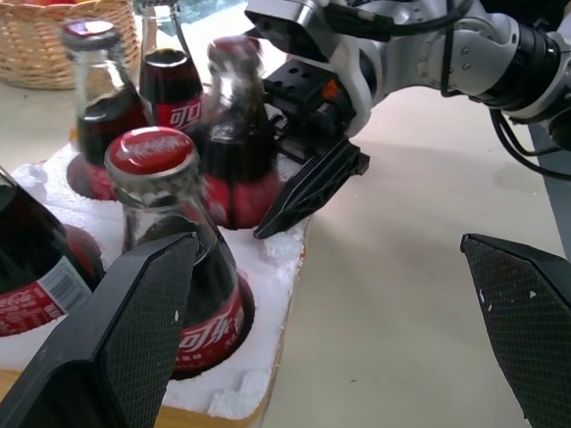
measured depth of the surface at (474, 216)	0.36 metres
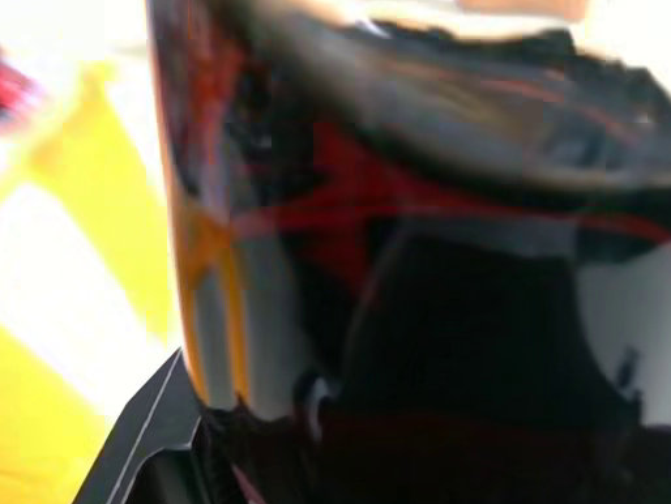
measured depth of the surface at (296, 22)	0.07 metres
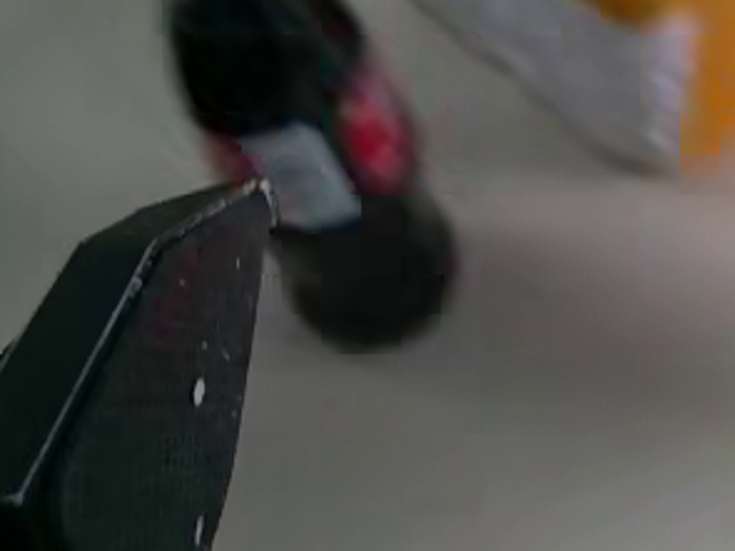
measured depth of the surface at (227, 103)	0.23 metres
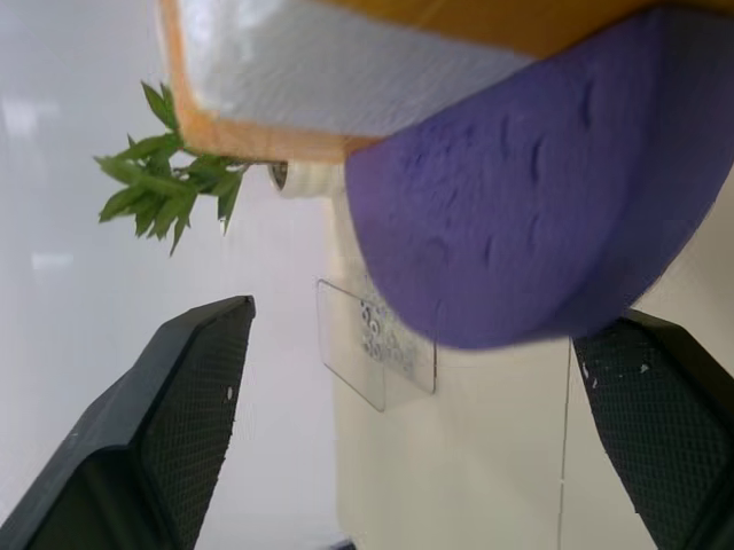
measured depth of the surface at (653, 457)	0.07 metres
